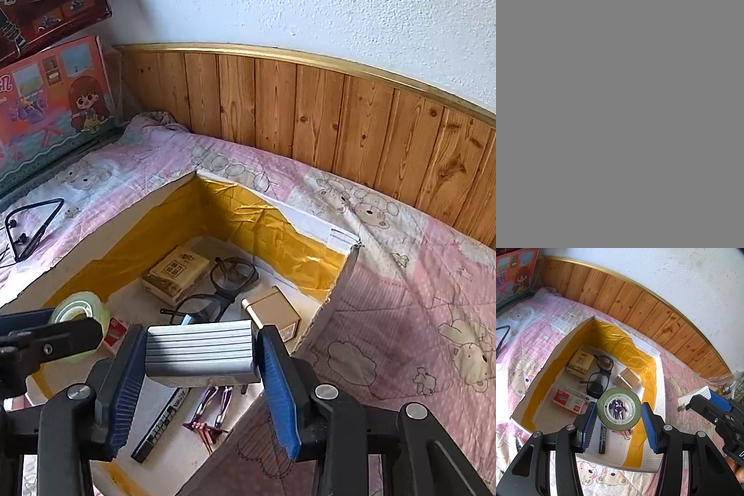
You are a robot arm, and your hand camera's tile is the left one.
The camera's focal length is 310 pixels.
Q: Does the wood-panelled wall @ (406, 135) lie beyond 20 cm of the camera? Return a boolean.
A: true
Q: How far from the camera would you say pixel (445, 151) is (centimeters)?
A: 44.4 cm
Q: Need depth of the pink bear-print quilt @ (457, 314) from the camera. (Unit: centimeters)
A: 37.1 cm
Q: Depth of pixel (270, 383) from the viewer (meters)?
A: 0.098 m
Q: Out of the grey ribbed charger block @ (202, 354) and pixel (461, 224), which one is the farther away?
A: pixel (461, 224)
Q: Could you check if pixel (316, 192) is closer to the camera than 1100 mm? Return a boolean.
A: true
